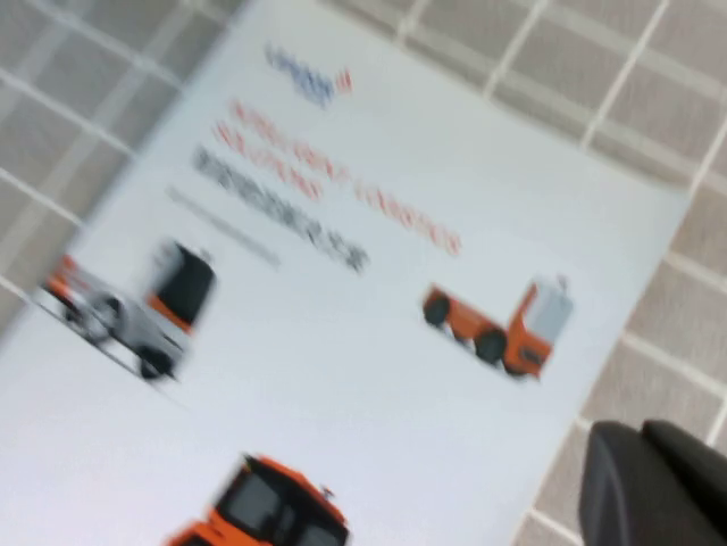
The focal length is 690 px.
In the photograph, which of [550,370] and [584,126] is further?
[584,126]

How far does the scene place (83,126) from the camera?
317 millimetres

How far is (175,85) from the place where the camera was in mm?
319

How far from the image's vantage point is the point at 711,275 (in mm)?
283

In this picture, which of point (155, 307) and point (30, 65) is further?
point (30, 65)

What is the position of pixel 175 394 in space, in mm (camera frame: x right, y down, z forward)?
(-75, 43, 280)

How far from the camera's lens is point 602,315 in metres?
0.280

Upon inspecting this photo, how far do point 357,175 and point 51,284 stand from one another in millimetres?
139

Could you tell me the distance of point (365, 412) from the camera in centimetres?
27.4

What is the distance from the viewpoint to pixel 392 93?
310 millimetres

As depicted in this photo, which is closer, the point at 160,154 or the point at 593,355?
the point at 593,355

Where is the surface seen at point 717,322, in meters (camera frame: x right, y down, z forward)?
(0.142, 0.014, 0.278)

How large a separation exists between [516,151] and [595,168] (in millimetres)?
34

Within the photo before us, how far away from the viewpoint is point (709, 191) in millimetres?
292

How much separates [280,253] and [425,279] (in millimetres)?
63

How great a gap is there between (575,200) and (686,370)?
0.081 meters

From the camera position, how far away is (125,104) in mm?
319

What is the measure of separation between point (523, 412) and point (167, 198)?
0.574 feet

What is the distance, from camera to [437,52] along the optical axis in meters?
0.317

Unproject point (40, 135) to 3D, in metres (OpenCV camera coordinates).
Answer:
(-0.146, -0.069, 0.317)
